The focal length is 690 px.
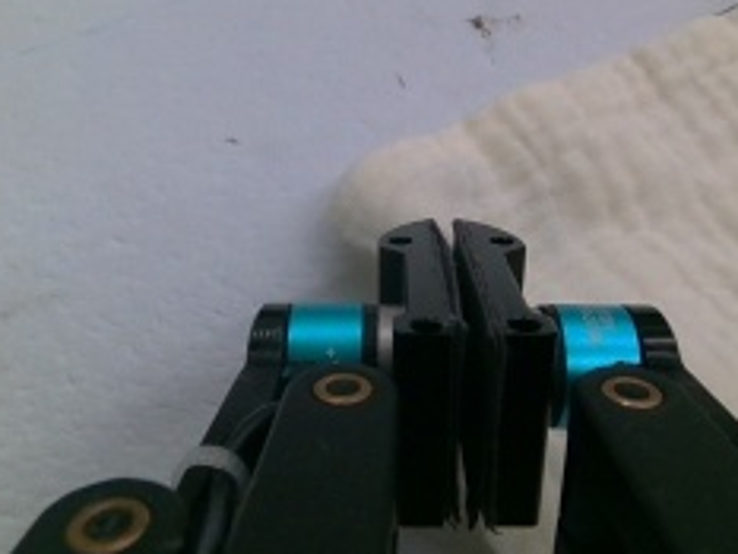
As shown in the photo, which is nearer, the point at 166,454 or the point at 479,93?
the point at 166,454

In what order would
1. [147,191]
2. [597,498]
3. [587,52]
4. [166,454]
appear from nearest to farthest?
[597,498] → [166,454] → [147,191] → [587,52]

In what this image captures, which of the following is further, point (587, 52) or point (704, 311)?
point (587, 52)

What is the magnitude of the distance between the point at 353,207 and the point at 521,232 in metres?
0.03

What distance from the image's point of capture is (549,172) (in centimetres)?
12.3

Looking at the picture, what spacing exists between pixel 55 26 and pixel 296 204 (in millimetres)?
69

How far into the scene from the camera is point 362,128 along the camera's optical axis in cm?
14.2

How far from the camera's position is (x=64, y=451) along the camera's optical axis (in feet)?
0.35

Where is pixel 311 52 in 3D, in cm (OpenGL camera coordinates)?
(-1.3, 5.0, -15.0)

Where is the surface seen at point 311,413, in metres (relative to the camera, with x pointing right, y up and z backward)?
(-0.006, -0.013, -0.068)

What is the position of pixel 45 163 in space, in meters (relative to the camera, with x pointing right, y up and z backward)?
(-0.061, 0.022, -0.131)

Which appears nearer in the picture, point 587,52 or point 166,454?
point 166,454

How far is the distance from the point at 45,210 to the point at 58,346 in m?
0.03

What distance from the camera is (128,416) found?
0.363ft

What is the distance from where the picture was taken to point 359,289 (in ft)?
0.38

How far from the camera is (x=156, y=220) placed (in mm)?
127

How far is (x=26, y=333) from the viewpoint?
115 mm

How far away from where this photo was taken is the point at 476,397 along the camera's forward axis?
8.3cm

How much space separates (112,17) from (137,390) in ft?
0.28

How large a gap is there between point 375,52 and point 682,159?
0.07 m

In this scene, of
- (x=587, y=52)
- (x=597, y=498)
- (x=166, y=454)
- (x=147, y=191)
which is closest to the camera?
(x=597, y=498)

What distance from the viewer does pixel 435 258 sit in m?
0.09

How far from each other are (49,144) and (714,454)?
0.407 ft
